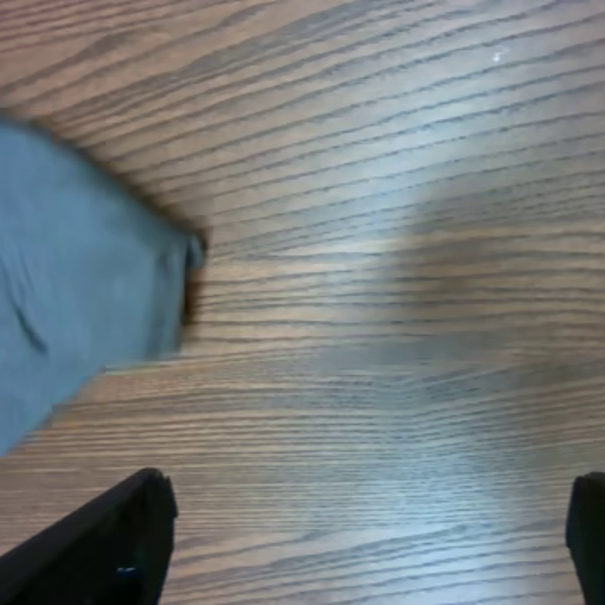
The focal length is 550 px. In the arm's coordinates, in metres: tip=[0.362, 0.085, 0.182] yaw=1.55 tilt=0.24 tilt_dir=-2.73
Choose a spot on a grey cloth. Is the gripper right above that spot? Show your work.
Grey cloth: at (10, 268)
Where the gripper would land: (409, 291)
Gap right in the image ~ -0.222 m
Gap up in the image ~ 0.008 m
Image right, in the arm's axes = (cos(yaw), sin(yaw)) = (cos(1.55), sin(1.55)) = (0.021, 1.000)
Image up, in the arm's axes = (-sin(yaw), cos(yaw)) = (-1.000, 0.021)
Move = gap right * image right + gap up * image up = -0.222 * (0.021, 1.000) + 0.008 * (-1.000, 0.021) = (-0.013, -0.222) m
New position = tip + move = (0.362, 0.085) + (-0.013, -0.222) = (0.349, -0.137) m
Distance to move = sqrt((-0.013)**2 + (-0.222)**2) = 0.222 m
Lined up (within 0.02 m)? 0.222 >= 0.02, so no
